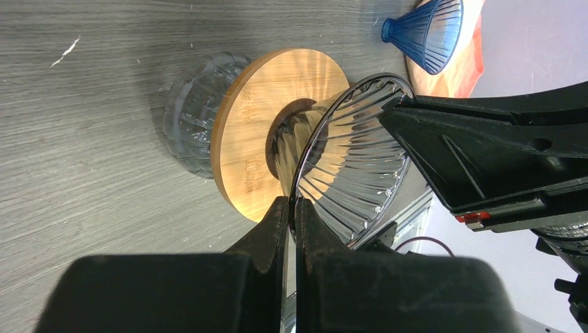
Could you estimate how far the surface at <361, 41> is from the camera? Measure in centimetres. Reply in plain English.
The depth is 38.3cm.
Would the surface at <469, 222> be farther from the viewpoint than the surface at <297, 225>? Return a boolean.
True
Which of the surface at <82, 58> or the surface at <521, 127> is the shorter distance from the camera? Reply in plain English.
Pretty sure it's the surface at <521, 127>.
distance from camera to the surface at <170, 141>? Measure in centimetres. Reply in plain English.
Depth: 25.1cm.
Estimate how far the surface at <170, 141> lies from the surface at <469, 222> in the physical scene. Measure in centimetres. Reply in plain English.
That's roughly 23.1cm.
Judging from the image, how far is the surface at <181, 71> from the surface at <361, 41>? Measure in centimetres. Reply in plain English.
Estimated: 24.4cm.
